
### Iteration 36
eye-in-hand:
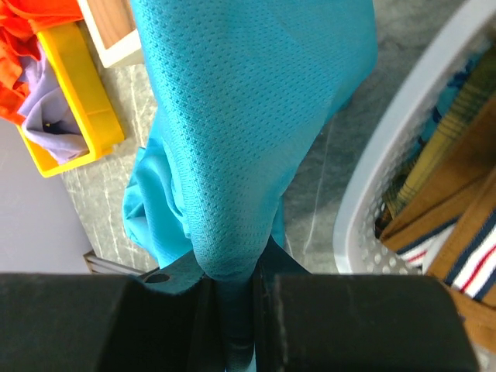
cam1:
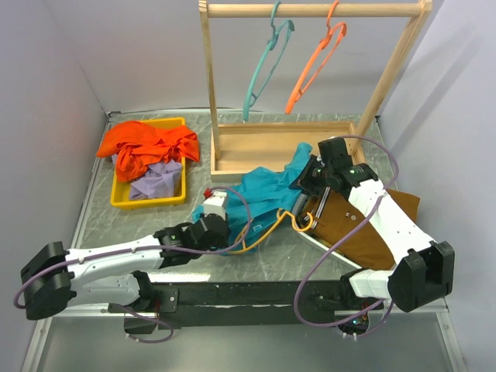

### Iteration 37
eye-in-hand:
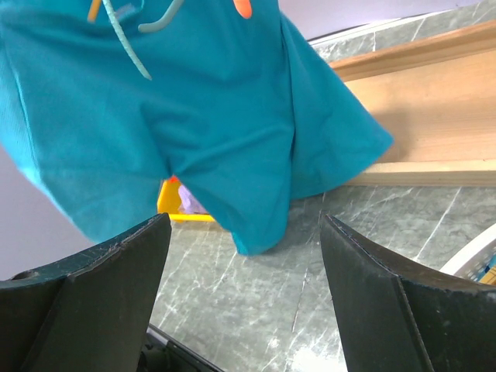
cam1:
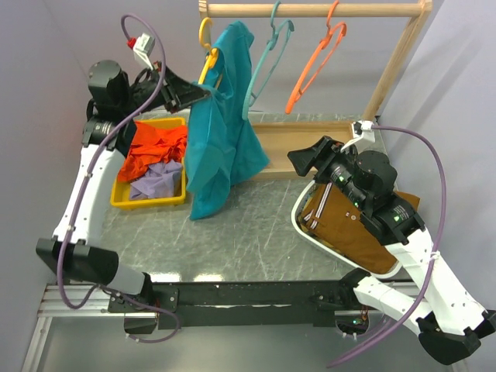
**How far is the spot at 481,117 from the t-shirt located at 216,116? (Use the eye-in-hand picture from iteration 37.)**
376 millimeters

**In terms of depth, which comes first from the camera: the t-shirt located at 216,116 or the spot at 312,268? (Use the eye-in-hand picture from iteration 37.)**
The t-shirt located at 216,116

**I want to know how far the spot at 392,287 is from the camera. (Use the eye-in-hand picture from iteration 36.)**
33 millimeters

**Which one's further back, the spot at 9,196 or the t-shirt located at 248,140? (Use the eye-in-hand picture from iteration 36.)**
The spot at 9,196

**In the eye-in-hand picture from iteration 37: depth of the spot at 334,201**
529 millimeters

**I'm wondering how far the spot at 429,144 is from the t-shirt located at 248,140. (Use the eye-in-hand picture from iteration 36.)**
145 millimeters

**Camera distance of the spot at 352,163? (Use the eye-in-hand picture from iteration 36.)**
276 millimeters

